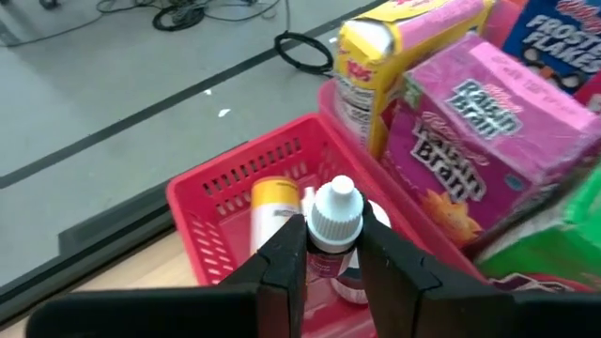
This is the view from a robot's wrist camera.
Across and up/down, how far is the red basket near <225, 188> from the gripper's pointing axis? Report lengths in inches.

left 2.5, down 1.1

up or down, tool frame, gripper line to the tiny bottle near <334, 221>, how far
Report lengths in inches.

up 0.5

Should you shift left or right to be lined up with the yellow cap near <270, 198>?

left

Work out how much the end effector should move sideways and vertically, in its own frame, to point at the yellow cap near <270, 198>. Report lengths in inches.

left 1.2, down 1.1

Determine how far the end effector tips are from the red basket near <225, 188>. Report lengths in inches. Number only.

4.7

